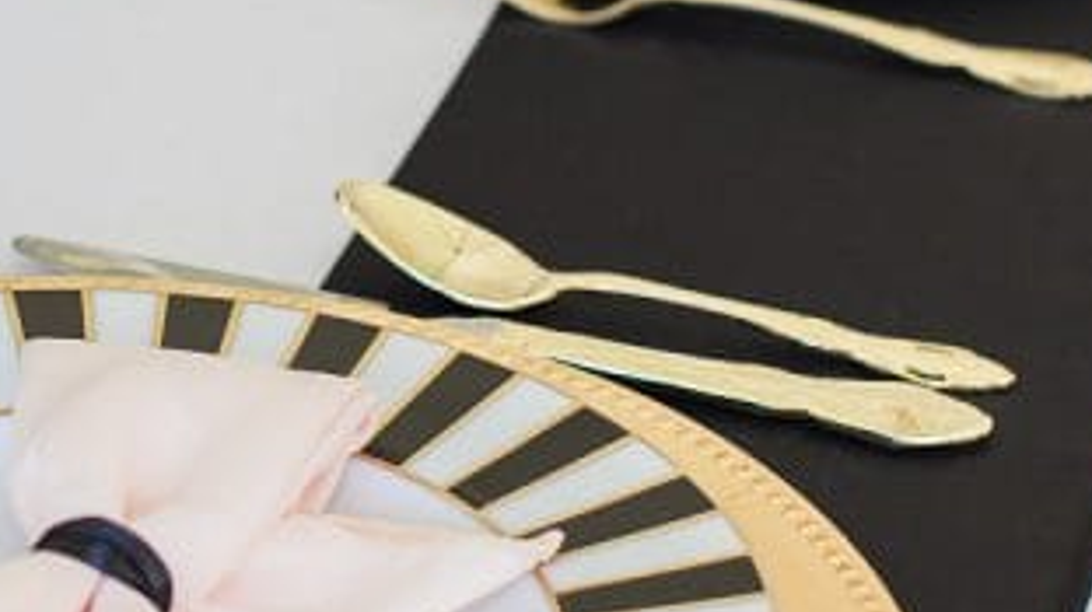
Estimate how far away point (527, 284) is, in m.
1.06
